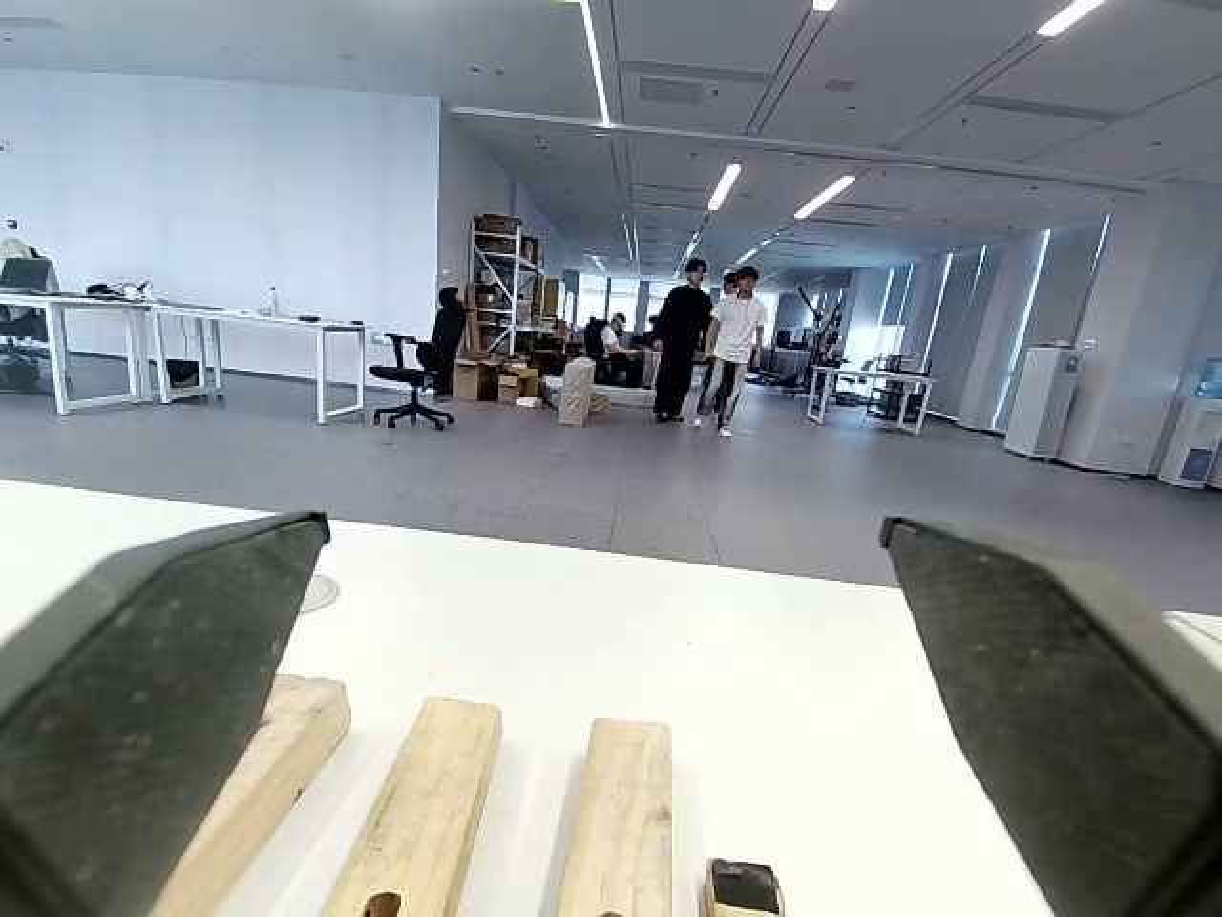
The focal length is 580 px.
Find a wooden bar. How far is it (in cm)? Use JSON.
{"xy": [617, 870], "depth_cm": 19.1}
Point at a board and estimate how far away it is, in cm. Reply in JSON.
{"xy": [308, 715], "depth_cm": 22.9}
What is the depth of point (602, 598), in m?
0.410
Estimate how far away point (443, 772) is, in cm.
21.6
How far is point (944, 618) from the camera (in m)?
0.077
